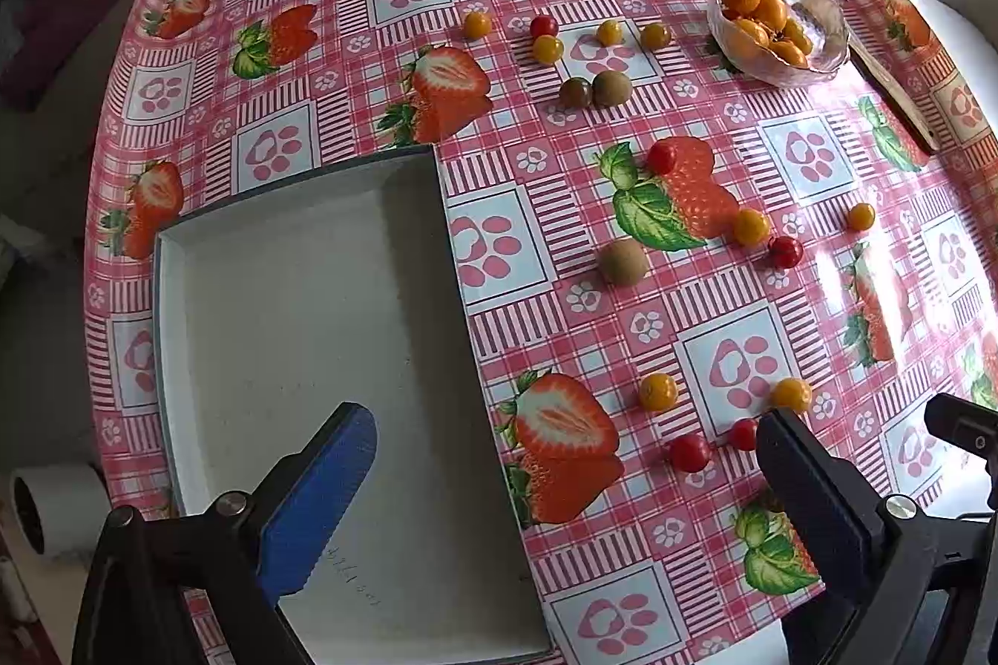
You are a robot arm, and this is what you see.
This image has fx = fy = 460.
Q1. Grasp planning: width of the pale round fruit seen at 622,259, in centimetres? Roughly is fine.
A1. Roughly 3 centimetres.

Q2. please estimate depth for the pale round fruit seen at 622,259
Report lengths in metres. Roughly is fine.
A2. Roughly 0.26 metres.

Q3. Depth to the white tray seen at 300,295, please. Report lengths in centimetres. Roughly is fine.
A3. Roughly 25 centimetres.

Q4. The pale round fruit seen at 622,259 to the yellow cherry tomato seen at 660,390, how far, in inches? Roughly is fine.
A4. Roughly 3 inches.

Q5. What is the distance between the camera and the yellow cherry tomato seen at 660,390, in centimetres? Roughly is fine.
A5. Roughly 24 centimetres.

